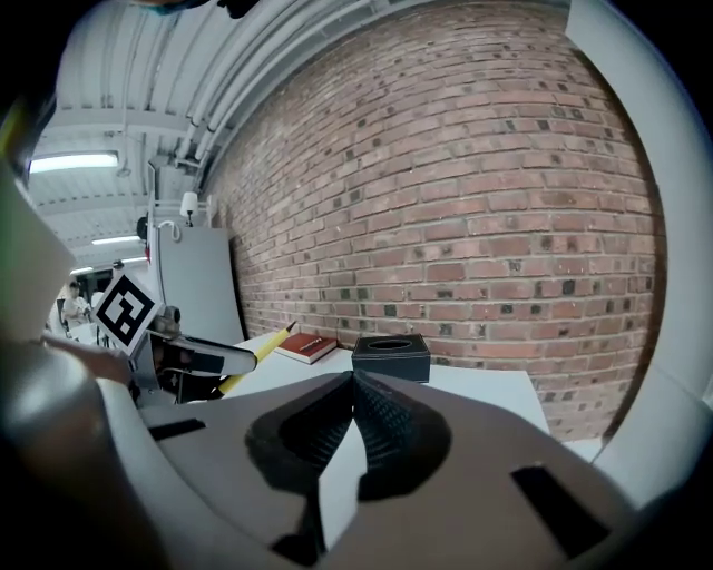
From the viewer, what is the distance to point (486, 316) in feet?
1.289

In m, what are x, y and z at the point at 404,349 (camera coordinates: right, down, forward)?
(0.126, 0.166, 0.417)

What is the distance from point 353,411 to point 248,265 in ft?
3.868

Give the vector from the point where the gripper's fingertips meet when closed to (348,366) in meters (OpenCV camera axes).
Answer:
(-0.023, 0.217, 0.420)

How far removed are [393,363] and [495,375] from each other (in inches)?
11.36

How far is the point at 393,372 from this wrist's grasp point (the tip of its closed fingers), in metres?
0.351

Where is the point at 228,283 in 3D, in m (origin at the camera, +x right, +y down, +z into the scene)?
(-0.905, -0.017, 1.022)

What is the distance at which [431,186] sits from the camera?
41.6 centimetres

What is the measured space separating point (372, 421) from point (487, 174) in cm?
56.6

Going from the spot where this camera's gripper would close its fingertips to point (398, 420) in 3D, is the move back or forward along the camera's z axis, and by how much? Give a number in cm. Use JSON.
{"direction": "back", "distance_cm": 4.3}

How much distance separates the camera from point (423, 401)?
67 millimetres

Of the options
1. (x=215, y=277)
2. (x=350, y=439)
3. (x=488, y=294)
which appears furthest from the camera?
(x=215, y=277)

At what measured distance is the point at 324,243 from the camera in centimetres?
64.4

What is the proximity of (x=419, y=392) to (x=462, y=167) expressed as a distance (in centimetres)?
54.3

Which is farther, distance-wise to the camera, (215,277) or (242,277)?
(242,277)

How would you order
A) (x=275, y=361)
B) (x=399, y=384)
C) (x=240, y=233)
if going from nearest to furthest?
(x=399, y=384)
(x=275, y=361)
(x=240, y=233)

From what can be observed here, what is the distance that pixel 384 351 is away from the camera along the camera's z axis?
1.391 ft

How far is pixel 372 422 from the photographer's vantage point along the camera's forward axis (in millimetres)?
81

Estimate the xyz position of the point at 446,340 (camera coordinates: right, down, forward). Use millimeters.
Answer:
(268, 164, 459)

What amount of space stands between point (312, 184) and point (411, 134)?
0.427m

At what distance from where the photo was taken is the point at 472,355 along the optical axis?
0.420 m

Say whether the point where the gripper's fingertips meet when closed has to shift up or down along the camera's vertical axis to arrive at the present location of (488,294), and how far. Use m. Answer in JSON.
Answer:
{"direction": "up", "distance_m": 0.030}

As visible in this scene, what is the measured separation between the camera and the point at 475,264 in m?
0.395

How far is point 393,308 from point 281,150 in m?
0.970

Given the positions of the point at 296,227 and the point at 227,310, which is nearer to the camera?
the point at 296,227

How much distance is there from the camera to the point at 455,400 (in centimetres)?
6.6
